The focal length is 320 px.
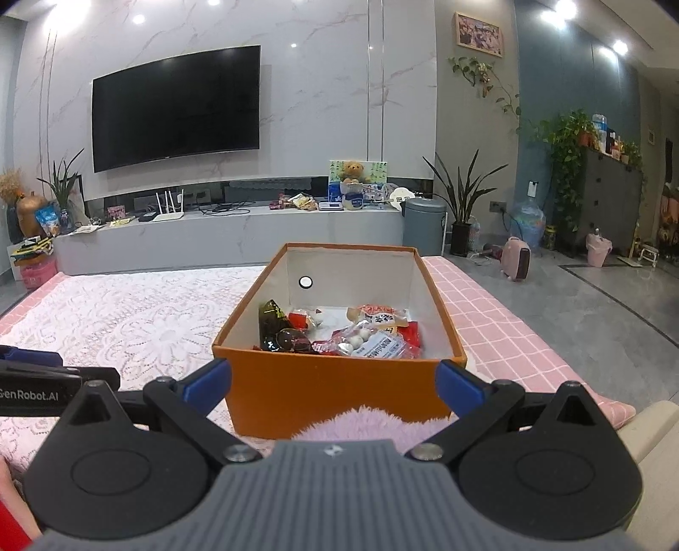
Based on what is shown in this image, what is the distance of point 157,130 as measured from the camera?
1.594 meters

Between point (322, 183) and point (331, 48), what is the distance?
3.076 ft

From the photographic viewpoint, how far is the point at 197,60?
4.732 ft

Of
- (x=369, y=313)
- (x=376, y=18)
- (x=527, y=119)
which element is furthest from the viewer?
(x=527, y=119)

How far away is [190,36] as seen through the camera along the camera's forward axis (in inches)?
55.39

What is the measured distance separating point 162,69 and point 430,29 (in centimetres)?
180.0

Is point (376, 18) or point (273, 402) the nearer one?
point (273, 402)

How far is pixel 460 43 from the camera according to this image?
66.03 inches

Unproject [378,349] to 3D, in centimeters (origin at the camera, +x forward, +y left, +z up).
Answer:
(36.2, -4.8, -7.4)

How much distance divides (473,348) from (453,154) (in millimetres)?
1971

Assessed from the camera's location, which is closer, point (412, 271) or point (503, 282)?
point (412, 271)

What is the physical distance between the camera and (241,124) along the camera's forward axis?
1681mm

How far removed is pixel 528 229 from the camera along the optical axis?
204.9cm

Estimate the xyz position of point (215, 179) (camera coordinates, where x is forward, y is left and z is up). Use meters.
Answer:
(1.897, 0.798, 0.700)

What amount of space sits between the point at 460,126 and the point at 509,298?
50.61 inches

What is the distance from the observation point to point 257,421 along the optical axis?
280 mm

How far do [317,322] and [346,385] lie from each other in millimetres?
241

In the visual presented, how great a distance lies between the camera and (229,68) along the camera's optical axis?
4.943 feet

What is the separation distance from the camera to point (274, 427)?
0.281 meters

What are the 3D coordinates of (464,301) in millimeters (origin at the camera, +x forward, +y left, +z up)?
(585, -247, -29)

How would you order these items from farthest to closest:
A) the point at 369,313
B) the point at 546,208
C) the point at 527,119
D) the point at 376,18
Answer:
the point at 546,208, the point at 527,119, the point at 376,18, the point at 369,313

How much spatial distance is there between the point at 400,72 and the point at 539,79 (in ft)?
4.190
